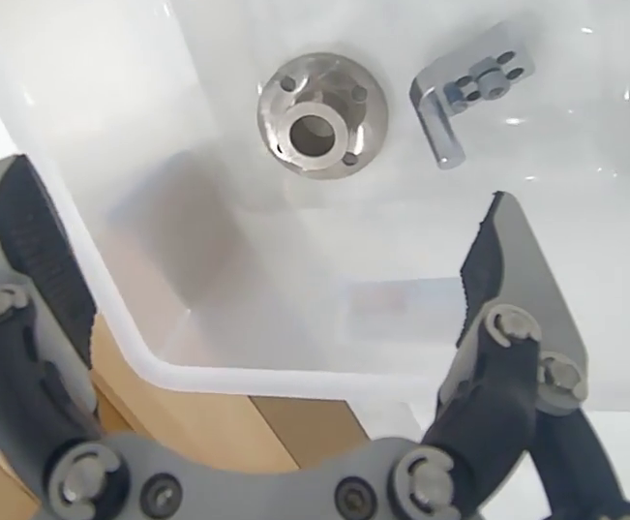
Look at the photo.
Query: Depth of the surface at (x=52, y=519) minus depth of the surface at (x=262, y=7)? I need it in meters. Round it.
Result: -0.11 m
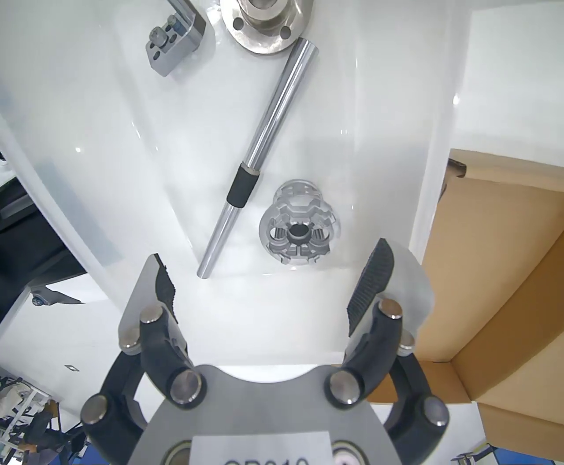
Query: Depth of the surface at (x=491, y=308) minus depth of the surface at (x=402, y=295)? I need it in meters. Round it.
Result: 0.17 m
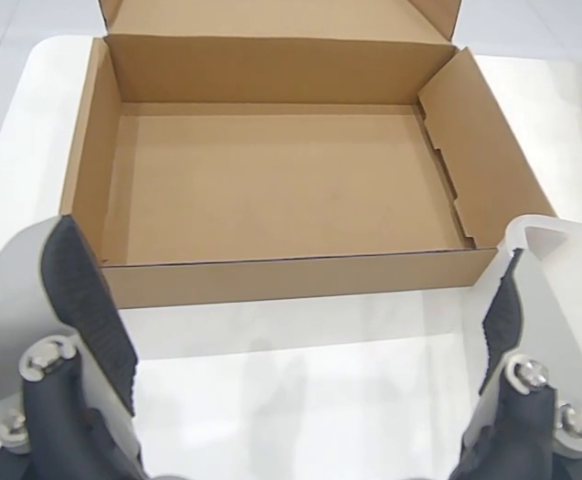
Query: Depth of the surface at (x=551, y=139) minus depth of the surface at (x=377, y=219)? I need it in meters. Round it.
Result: 0.09 m
